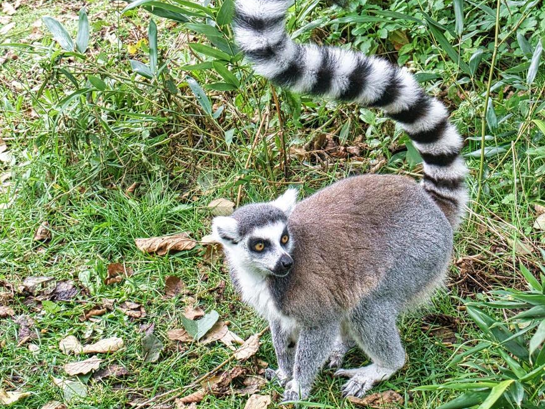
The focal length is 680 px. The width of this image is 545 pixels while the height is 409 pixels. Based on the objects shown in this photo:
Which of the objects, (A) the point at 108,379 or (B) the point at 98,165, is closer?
(A) the point at 108,379

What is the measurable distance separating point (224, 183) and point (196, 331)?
3.26 ft

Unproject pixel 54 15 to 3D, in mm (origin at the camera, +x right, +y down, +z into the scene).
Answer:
(-1811, -1568, 5558)

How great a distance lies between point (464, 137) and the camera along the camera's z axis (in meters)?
3.80

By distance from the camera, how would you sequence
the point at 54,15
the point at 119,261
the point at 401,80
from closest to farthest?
the point at 401,80 → the point at 119,261 → the point at 54,15

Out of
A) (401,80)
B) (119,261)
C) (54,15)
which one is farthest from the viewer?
(54,15)

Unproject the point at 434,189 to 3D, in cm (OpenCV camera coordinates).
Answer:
(75, -7, 321)

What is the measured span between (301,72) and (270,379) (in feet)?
4.40

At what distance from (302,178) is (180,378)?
1404 mm

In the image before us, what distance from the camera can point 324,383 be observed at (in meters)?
3.00

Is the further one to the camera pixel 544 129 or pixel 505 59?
pixel 505 59

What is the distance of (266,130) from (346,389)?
4.98 feet

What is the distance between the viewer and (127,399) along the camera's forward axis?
2879 mm

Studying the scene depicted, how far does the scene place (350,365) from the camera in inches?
124

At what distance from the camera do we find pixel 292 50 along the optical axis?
2.62m

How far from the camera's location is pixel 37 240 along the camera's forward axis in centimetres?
367

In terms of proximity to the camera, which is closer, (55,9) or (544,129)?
(544,129)

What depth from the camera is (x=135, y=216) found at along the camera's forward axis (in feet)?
12.2

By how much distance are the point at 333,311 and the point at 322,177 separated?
3.91 ft

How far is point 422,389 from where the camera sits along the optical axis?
9.04 ft

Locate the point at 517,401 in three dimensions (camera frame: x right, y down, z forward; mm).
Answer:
(693, 559, 1969)

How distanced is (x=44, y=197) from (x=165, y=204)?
71 cm

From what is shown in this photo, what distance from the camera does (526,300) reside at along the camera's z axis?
2.00 m
